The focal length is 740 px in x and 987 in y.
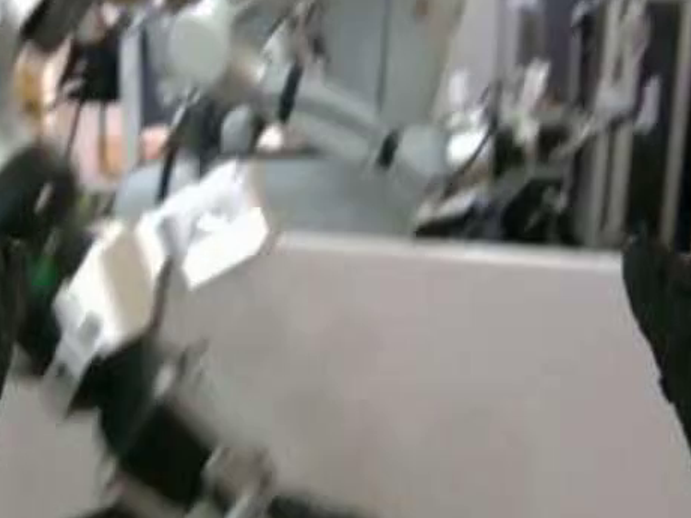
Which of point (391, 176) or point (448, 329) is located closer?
point (448, 329)

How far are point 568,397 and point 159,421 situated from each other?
1.662ft

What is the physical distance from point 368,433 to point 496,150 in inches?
17.49

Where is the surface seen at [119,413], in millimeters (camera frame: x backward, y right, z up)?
(-264, -84, -43)

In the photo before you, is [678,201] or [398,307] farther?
[678,201]

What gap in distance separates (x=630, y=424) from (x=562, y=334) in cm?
8.7

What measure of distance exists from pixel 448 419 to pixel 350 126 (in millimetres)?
440

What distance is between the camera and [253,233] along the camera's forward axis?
30.2 cm

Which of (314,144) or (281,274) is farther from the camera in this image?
(314,144)

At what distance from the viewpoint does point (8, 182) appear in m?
0.265

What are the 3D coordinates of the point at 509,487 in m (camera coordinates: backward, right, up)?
(-0.705, 0.153, -0.161)

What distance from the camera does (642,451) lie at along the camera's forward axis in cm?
69.0

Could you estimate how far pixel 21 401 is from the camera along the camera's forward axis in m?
0.714

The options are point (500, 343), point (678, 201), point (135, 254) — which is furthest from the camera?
point (678, 201)

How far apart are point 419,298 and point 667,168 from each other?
1746mm

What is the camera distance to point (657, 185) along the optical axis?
220.5 centimetres

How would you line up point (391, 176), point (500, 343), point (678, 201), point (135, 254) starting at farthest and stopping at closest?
1. point (678, 201)
2. point (391, 176)
3. point (500, 343)
4. point (135, 254)

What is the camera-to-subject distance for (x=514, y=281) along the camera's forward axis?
679mm

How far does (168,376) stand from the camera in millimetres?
267

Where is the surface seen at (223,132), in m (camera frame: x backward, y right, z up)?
(-1.109, -0.188, 0.145)

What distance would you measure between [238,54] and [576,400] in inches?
23.57

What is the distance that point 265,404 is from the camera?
0.714 m

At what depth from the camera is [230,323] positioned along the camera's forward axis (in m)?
0.707
